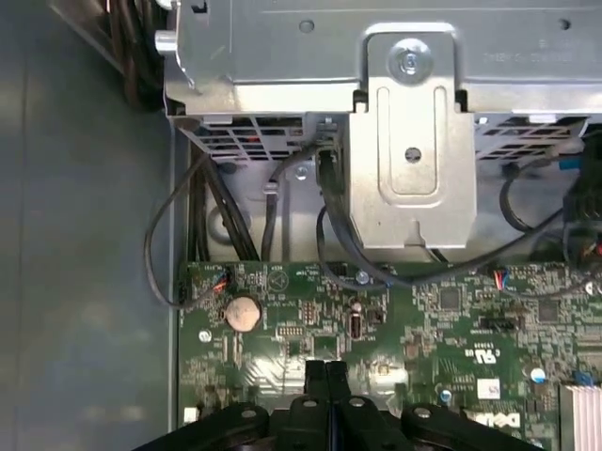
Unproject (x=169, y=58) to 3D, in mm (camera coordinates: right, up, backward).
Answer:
(-52, 68, -148)

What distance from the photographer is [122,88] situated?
160 millimetres

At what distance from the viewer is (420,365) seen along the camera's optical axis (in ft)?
0.721

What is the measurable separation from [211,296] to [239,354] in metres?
0.039

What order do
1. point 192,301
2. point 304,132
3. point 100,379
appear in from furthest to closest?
point 192,301, point 304,132, point 100,379

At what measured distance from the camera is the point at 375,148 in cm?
14.3

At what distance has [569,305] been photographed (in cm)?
21.9

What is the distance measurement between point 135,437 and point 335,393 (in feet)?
0.362

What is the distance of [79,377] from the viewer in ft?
0.413

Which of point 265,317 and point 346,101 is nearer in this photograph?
point 346,101

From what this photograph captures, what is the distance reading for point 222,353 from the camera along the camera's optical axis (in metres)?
0.222

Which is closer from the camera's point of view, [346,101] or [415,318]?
[346,101]

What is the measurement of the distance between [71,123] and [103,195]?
3.1 centimetres

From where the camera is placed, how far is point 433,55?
0.472ft

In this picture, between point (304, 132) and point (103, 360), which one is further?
point (304, 132)

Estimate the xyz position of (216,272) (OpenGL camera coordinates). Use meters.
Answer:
(-0.049, -0.025, -0.225)

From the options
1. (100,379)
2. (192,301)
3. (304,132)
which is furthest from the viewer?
(192,301)

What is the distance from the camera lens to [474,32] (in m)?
0.144

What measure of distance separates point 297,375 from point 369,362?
43mm

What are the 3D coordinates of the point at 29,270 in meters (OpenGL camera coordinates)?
(-0.073, -0.011, -0.100)

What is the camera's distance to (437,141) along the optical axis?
0.143m

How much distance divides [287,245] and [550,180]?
0.174m

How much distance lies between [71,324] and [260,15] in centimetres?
13.2
